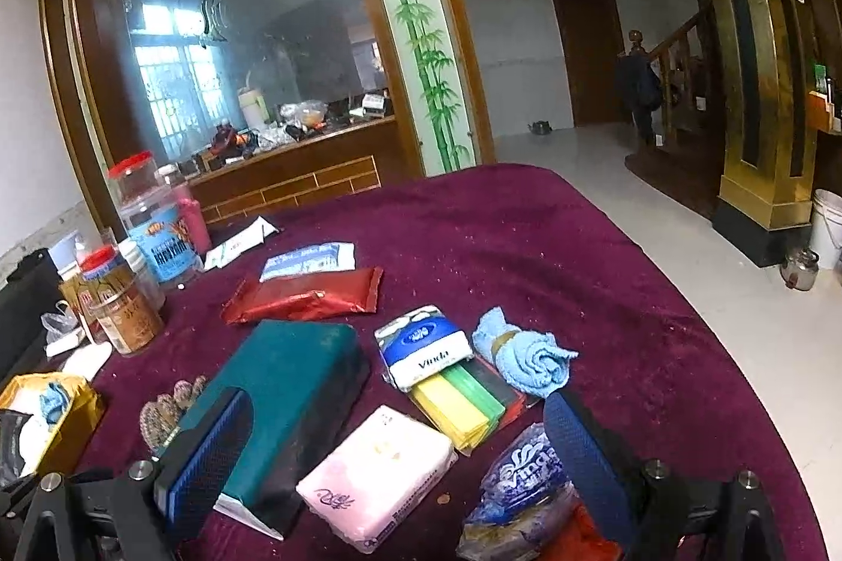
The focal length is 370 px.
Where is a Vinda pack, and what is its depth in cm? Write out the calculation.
Location: (425, 343)
Opposite edges: (385, 363), (455, 326)
Apparent span = √((455 - 385)² + (363 - 326)²) = 79 px
Physical span ≈ 5.1 cm
Depth = focal length × physical span / apparent span = 370 × 5.1 / 79 = 23.9 cm
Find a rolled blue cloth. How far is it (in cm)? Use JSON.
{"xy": [521, 355], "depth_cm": 20.5}
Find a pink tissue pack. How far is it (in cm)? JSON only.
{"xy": [383, 475], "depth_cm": 17.4}
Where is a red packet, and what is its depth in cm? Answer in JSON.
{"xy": [305, 295], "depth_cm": 36.0}
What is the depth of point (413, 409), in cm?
23.7
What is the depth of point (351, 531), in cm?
15.0
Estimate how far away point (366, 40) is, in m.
1.073
